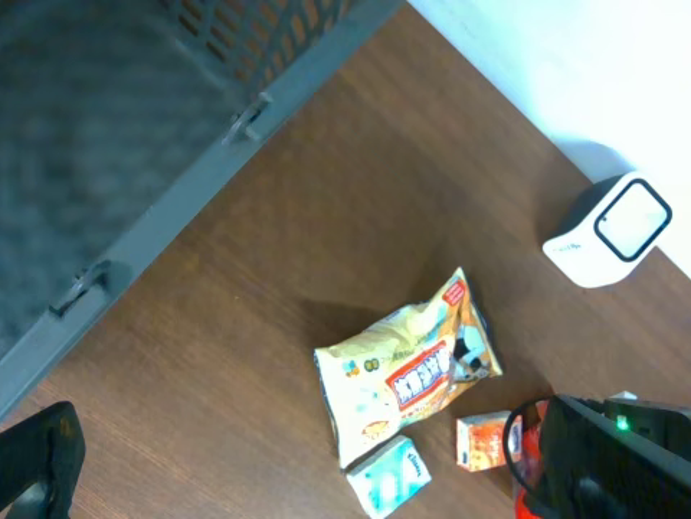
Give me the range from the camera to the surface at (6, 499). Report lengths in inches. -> About 3 in
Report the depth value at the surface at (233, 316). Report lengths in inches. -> About 18 in
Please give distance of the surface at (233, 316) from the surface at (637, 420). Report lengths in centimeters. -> About 35 cm
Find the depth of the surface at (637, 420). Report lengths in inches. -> About 13 in
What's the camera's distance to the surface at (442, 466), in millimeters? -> About 528 mm
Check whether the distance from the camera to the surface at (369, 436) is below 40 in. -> Yep
